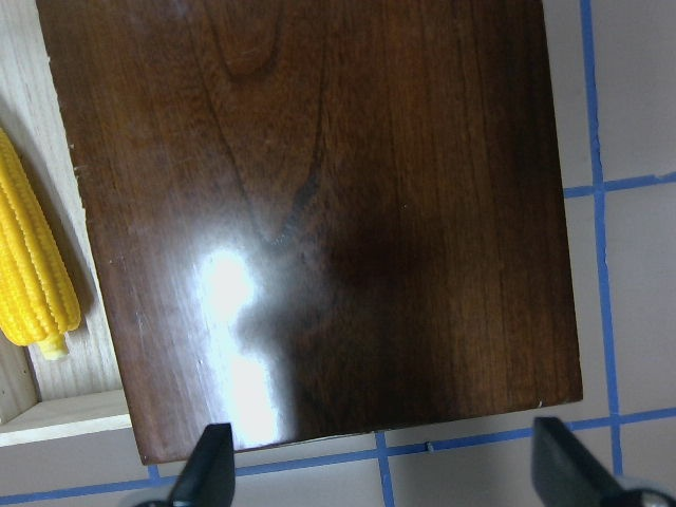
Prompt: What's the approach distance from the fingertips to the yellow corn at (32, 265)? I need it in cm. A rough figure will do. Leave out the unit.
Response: 26

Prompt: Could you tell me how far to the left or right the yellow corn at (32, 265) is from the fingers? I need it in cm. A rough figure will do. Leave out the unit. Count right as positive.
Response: -28

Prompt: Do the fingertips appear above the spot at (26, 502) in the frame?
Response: yes

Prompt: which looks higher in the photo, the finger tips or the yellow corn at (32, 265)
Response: the yellow corn at (32, 265)

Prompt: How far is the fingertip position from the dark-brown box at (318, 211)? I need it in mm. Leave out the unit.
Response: 137

